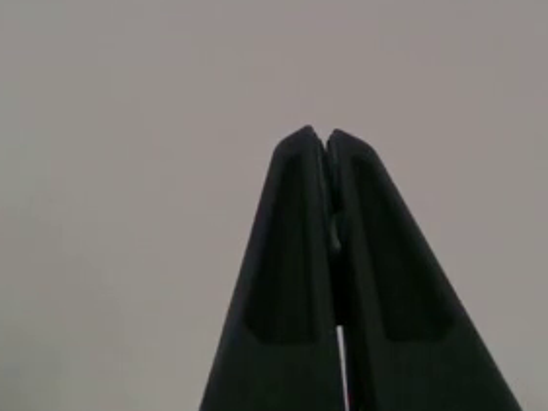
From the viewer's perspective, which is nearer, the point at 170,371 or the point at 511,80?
the point at 170,371

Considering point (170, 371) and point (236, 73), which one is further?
point (236, 73)

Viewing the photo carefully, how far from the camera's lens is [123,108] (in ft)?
1.334

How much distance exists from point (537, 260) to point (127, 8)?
329 mm

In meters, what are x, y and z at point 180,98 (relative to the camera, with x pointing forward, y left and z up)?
(0.412, 0.061, 0.070)

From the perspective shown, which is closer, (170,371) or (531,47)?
(170,371)

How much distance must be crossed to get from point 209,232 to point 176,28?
0.179m

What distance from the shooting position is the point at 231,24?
0.456m

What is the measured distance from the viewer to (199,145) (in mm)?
388

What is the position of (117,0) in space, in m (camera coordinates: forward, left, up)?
(0.471, 0.118, 0.154)

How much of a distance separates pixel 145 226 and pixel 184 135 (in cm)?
7.0

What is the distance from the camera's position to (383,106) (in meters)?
0.408

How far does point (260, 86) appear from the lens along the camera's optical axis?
1.372 feet

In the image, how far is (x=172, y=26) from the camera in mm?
454

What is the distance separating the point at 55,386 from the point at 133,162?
13.6cm

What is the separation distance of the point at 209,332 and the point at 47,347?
0.078 meters

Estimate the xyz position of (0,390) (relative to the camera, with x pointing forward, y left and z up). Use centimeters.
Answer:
(30.0, 12.6, -8.5)

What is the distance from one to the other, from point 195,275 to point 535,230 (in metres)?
0.186

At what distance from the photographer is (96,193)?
0.366 m

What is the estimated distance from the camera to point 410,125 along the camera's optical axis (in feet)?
1.303

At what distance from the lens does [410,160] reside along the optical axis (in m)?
0.380
